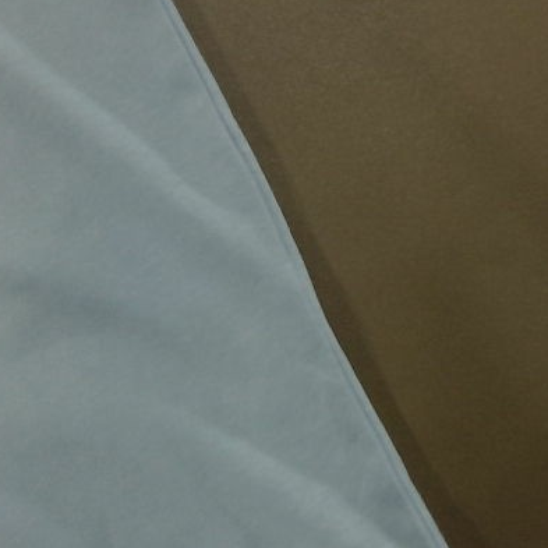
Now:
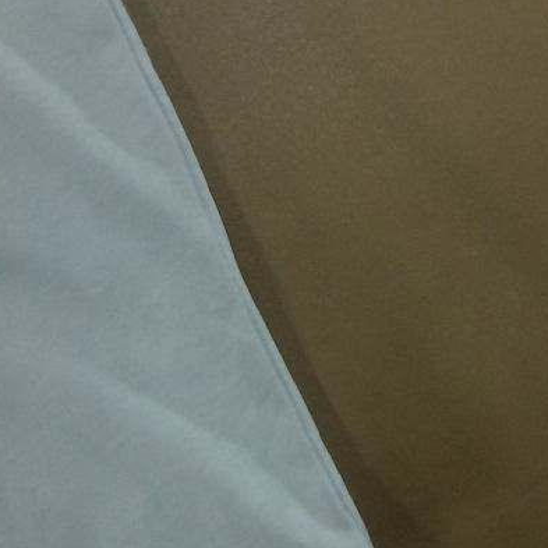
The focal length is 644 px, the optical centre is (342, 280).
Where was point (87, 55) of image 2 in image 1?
[168, 106]
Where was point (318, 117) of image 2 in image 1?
[395, 159]
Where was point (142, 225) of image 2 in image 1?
[229, 271]
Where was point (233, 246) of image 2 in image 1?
[316, 289]
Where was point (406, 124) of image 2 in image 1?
[483, 162]
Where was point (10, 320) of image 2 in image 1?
[108, 366]
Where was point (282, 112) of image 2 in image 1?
[359, 155]
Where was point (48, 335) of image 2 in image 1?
[144, 380]
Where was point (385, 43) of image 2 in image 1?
[458, 82]
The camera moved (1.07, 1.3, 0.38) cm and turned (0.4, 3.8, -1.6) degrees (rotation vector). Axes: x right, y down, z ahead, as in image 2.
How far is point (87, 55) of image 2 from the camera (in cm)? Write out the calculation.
In image 1: (168, 106)
Lens distortion: small
Without the rotation = (168, 106) rotated by (-0.4, -3.8, 1.6) degrees = (127, 102)
Shift in y = 102 - 55 = 47 px
Pixels from centre = 102 - 280 = -178 px
Depth = (focal length × move down - pixels from centre × move ahead) / shift = (644 × 1.3 - (-178) × 0.38) / 47 = (837.2 - (-67.64)) / 47 = 904.84 / 47 = 19.3 cm
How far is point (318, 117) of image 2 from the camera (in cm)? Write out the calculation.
In image 1: (395, 159)
Lens distortion: small
Without the rotation = (395, 159) rotated by (-0.4, -3.8, 1.6) degrees = (355, 165)
Shift in y = 165 - 117 = 48 px
Pixels from centre = 165 - 280 = -115 px
Depth = (focal length × move down - pixels from centre × move ahead) / shift = (644 × 1.3 - (-115) × 0.38) / 48 = (837.2 - (-43.7)) / 48 = 880.9 / 48 = 18.4 cm
